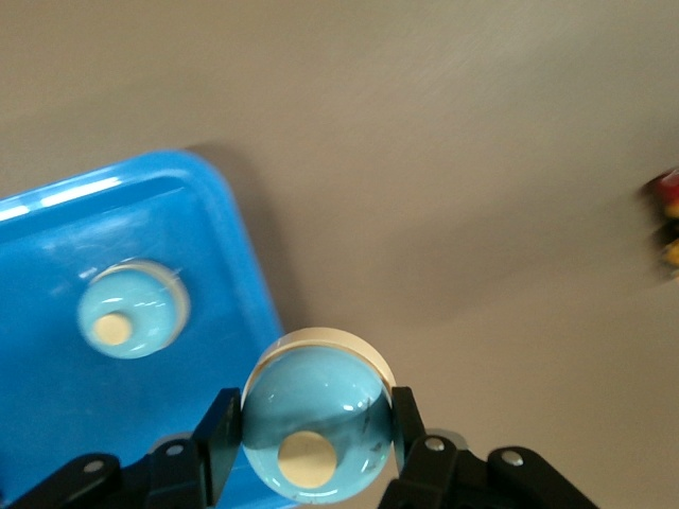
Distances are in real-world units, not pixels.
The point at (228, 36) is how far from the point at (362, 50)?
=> 8.2 cm
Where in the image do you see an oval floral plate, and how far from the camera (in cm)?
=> no oval floral plate in view
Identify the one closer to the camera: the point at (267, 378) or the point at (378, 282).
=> the point at (267, 378)
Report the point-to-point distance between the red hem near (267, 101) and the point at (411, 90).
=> not found
